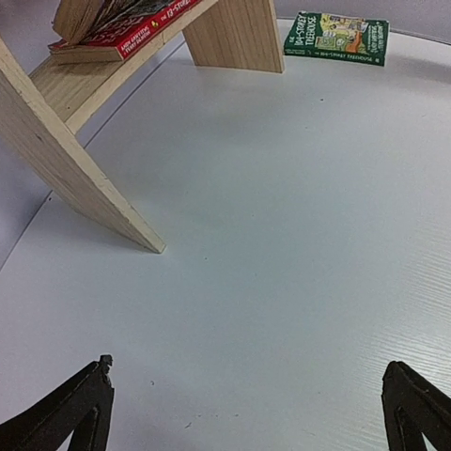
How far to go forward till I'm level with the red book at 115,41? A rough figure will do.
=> Only counting the approach direction, the red book at 115,41 is forward of the fingertip plane by 9in.
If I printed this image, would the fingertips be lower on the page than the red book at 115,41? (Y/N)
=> Y.
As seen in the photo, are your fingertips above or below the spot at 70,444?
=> The fingertips appear above the spot at 70,444 in the photo.
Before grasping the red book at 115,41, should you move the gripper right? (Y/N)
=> N
